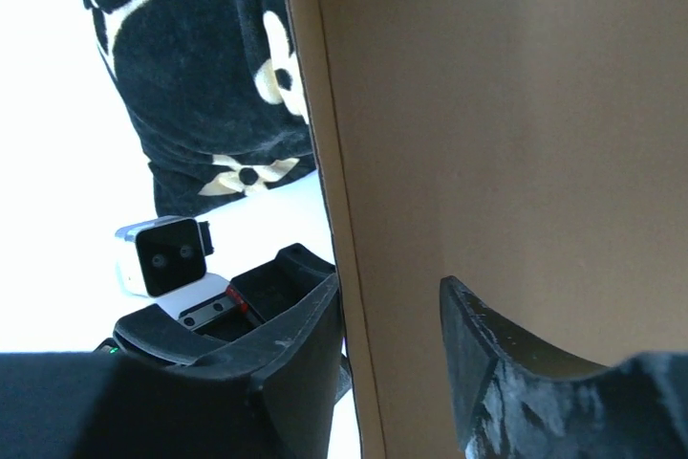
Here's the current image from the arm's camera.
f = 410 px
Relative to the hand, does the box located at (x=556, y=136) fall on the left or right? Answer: right
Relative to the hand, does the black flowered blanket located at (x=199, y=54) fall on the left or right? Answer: left
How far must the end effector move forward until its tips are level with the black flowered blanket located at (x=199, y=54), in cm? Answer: about 34 cm
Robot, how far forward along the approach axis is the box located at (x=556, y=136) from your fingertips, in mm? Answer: about 60 mm
